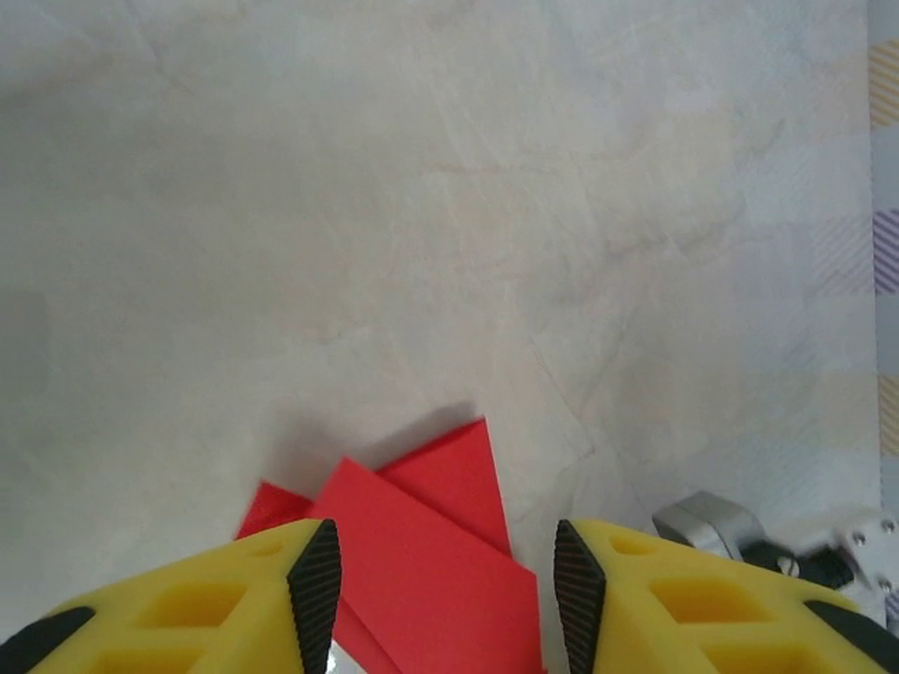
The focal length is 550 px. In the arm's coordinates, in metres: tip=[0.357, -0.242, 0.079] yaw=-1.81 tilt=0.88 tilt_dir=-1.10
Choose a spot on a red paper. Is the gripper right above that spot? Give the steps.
Red paper: at (447, 604)
Going straight down, the gripper lands at: (284, 494)
Offset right in the image ≈ 0.052 m
Offset up in the image ≈ -0.040 m
Image right, in the arm's axes = (cos(yaw), sin(yaw)) = (cos(-1.81), sin(-1.81)) = (-0.237, -0.972)
Image up, in the arm's axes = (-sin(yaw), cos(yaw)) = (0.972, -0.237)
Move = offset right × image right + offset up × image up = 0.052 × (-0.237, -0.972) + (-0.040) × (0.972, -0.237) = (-0.051, -0.041) m
New position = tip + move = (0.357, -0.242) + (-0.051, -0.041) = (0.306, -0.283) m
Length of the move = √((-0.051)² + (-0.041)²) = 0.065 m
Lined up (within 0.02 m)? 0.065 ≥ 0.02, so no
